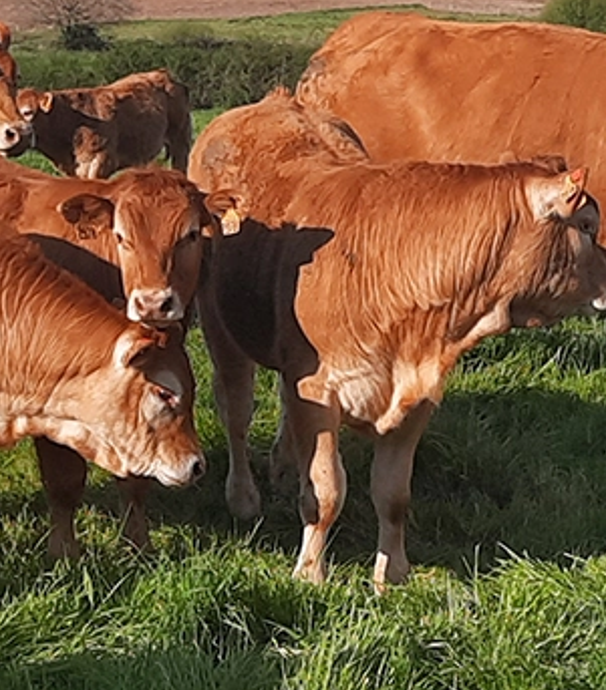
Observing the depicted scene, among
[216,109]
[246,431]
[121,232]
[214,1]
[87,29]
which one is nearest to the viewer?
[121,232]

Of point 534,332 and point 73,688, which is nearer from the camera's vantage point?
point 73,688

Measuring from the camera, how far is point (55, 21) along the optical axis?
183ft

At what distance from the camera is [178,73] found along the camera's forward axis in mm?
33197

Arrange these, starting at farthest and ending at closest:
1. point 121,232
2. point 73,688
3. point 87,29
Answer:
point 87,29
point 121,232
point 73,688

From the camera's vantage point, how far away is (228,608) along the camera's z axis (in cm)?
480

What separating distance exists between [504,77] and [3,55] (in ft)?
13.4

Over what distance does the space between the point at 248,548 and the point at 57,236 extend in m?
1.48

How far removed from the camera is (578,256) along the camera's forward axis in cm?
542

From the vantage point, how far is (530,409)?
24.4 ft

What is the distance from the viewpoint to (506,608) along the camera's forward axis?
15.7 feet

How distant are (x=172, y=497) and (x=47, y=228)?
1.33 meters

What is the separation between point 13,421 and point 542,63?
431 centimetres

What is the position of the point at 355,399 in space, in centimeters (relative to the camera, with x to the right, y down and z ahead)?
(20, 21, 561)

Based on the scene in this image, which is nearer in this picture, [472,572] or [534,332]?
[472,572]

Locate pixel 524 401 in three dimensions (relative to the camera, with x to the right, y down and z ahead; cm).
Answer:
(116, 30, 754)

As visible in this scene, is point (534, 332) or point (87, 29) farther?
point (87, 29)

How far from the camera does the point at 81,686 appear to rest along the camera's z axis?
4.41m

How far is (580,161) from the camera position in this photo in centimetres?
774

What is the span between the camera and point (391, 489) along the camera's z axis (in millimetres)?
5654

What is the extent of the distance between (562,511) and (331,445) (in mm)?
1189

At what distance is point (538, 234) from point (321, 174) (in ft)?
4.04

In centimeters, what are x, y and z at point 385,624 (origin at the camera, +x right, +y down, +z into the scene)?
(26, 88, 454)
